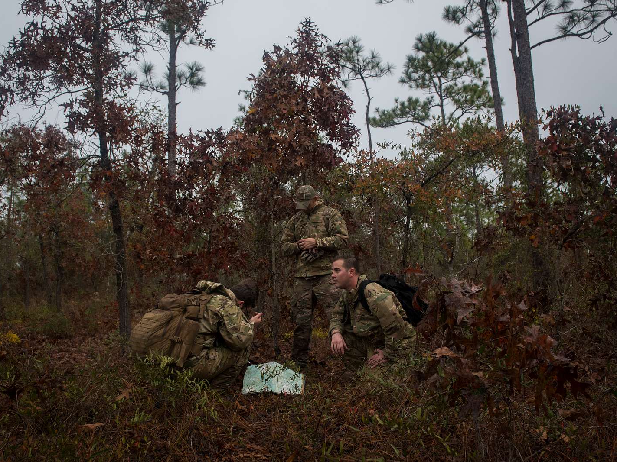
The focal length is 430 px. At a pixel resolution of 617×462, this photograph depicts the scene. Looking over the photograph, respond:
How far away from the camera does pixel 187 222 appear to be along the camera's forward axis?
5.41 metres

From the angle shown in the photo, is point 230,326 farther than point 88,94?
No

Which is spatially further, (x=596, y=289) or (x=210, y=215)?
(x=210, y=215)

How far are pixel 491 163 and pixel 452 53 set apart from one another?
395 inches

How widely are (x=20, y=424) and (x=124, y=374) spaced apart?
861 mm

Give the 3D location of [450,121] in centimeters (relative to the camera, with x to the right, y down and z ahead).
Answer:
(236, -183, 719)

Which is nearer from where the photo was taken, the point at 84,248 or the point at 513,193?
the point at 513,193

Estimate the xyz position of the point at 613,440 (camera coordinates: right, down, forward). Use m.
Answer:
(1.76, 1.21, 2.52)

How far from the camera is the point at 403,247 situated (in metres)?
6.84

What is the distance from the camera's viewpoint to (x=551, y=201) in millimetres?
6463

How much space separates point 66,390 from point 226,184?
2911mm

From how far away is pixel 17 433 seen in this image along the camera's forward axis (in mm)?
2935

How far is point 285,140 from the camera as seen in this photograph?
5234mm

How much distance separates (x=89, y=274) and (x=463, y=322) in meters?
11.2

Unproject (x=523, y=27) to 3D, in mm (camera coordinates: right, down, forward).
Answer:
(4436, -4206, 8996)

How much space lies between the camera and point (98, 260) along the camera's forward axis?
11577 mm

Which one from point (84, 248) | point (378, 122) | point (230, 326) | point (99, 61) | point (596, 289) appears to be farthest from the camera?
point (378, 122)

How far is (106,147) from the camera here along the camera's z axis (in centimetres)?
539

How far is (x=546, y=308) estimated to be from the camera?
4550 millimetres

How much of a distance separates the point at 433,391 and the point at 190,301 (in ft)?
7.13

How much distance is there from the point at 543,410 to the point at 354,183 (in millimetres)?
4439

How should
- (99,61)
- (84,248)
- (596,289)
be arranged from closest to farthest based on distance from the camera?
1. (596,289)
2. (99,61)
3. (84,248)

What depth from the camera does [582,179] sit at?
13.6 ft
